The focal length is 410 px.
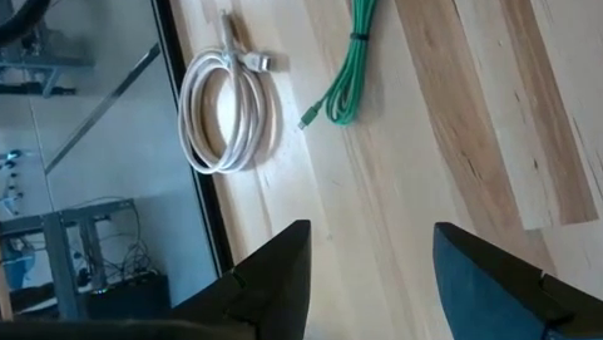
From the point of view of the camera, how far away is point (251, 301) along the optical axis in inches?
2.58

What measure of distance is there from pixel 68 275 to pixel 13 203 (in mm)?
1999

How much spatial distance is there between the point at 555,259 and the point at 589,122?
0.087 metres

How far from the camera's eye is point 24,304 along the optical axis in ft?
8.960

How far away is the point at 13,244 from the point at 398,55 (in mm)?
3190

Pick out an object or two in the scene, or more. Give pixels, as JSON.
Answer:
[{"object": "green cable", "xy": [351, 62]}]

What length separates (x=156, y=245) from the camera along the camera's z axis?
2.819m

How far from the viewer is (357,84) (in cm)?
33.7

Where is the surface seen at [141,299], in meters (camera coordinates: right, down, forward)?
(-1.053, 0.853, 2.747)

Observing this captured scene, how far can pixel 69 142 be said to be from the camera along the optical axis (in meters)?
3.829

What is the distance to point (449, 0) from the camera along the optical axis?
0.276 m

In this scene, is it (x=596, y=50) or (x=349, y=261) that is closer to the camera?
(x=596, y=50)

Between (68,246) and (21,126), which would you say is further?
(21,126)

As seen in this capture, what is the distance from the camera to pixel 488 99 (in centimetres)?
26.4

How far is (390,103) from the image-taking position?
12.73 inches

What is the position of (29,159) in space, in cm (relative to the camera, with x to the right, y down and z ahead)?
(-273.2, -10.0, 429.8)

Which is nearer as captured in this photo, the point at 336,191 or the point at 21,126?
the point at 336,191

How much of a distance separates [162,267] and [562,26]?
287.8cm
